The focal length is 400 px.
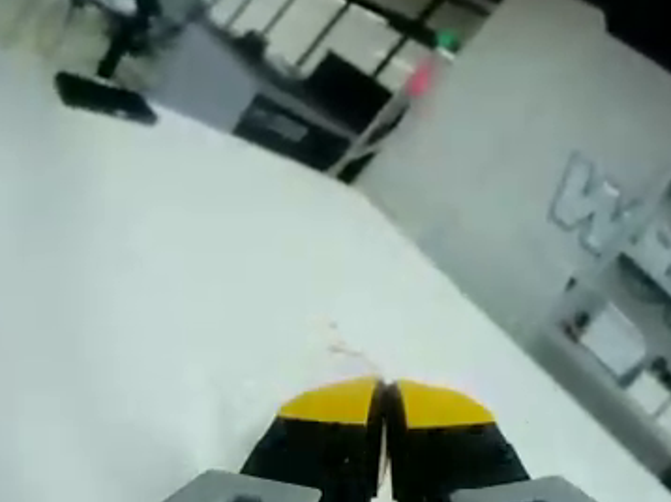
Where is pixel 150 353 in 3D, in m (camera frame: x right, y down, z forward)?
(-0.131, 0.076, 0.255)

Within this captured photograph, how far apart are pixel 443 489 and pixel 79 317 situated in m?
0.255

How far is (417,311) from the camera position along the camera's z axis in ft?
2.135

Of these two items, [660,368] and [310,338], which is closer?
[310,338]

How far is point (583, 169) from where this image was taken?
2.091 meters

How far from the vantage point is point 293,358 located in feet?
1.169

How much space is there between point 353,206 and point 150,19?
2.058ft

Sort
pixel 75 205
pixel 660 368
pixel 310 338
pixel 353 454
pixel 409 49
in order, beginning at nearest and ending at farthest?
1. pixel 353 454
2. pixel 75 205
3. pixel 310 338
4. pixel 660 368
5. pixel 409 49

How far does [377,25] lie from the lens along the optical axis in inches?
138.35

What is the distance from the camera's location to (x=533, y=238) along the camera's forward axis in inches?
88.73

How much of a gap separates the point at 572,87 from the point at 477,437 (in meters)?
2.815

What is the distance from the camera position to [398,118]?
287.7 cm

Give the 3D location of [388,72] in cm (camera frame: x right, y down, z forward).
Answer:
(48.4, -166.3, 340.6)

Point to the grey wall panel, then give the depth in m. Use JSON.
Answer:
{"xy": [490, 135], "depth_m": 2.460}

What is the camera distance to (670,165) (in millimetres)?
1761

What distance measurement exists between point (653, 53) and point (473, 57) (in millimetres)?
1391

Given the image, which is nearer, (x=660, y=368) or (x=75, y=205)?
(x=75, y=205)

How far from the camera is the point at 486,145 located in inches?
97.44
